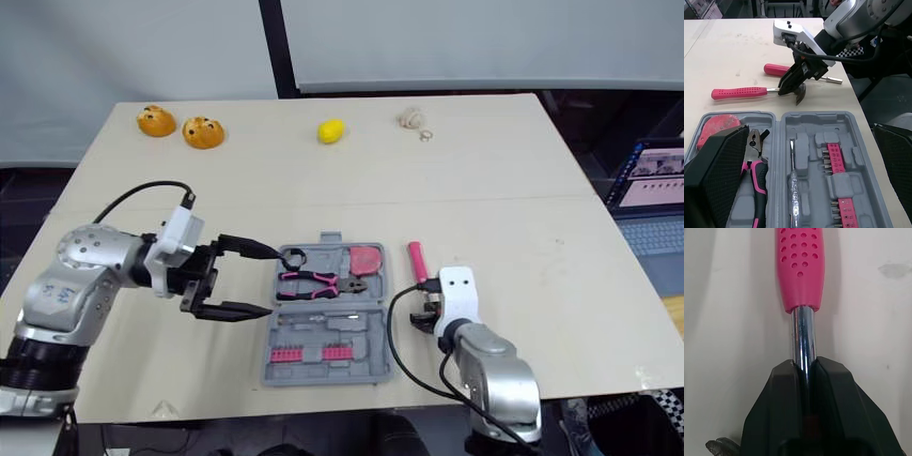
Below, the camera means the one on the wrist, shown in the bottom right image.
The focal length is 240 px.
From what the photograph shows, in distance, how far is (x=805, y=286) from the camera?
0.100m

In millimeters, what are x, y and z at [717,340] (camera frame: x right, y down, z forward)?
(-37, -1, 107)

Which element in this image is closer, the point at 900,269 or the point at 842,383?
the point at 842,383

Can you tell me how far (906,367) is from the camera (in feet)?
0.334

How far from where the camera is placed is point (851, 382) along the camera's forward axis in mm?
74

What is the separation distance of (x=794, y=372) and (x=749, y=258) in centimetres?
6.7

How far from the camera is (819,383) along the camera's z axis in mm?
84

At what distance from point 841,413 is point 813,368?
0.106ft

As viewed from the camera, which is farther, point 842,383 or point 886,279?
point 886,279

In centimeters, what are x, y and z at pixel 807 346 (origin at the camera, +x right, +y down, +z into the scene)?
(0.3, 0.2, 9.6)

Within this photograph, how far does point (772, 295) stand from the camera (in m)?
0.112

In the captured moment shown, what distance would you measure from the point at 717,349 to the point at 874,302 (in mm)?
75

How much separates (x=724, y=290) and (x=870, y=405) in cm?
8.4

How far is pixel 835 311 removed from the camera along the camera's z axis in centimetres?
10.9

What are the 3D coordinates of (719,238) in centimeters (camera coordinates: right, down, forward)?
(-4.1, -5.4, 12.2)

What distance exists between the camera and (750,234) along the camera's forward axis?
12.2 centimetres

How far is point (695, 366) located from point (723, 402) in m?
0.021

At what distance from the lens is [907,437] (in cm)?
9.4

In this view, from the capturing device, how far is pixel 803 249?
103 millimetres

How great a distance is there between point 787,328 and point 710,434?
0.056 m
